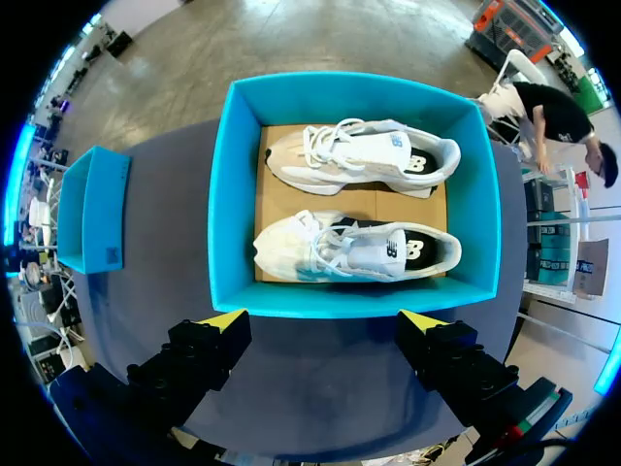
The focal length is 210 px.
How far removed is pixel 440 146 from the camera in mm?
244

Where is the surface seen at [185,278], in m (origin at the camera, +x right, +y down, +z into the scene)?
(-0.280, 0.080, 0.341)

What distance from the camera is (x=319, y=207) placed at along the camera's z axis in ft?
1.10

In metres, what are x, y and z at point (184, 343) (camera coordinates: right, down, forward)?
(-0.058, 0.043, 0.062)

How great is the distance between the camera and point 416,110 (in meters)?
0.26

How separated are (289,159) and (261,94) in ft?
0.37

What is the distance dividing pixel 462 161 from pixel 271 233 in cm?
33.5

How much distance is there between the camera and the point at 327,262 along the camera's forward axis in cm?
24.5

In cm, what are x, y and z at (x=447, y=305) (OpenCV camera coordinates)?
(14.9, 8.0, 20.4)

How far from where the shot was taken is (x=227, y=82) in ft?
3.56

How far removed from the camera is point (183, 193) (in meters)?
0.34

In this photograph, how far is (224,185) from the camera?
0.22 metres

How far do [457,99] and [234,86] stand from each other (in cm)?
32.1

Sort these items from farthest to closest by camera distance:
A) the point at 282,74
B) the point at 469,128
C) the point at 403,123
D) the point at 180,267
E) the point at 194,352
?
the point at 180,267 → the point at 403,123 → the point at 469,128 → the point at 282,74 → the point at 194,352

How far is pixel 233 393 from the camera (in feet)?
1.13

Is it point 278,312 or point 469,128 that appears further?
point 469,128

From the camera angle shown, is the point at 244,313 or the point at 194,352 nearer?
the point at 194,352

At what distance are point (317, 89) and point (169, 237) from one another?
39.2 cm

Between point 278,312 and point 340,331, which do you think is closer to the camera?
point 278,312

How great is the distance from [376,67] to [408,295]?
1.66 meters

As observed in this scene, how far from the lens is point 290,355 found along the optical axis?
0.34 metres

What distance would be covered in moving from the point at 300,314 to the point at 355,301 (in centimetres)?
7.2

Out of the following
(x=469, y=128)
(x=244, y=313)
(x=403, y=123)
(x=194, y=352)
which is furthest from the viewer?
(x=403, y=123)
